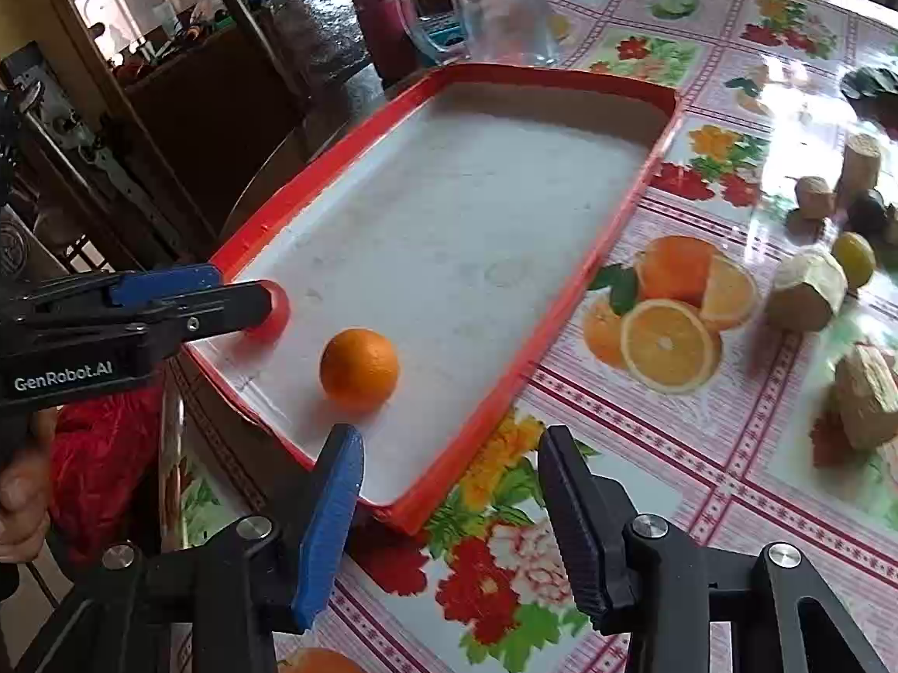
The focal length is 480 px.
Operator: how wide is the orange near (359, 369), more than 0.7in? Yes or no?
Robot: Yes.
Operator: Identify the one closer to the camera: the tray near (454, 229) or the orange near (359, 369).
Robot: The orange.
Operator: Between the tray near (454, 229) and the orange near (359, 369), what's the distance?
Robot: Roughly 0.115m.
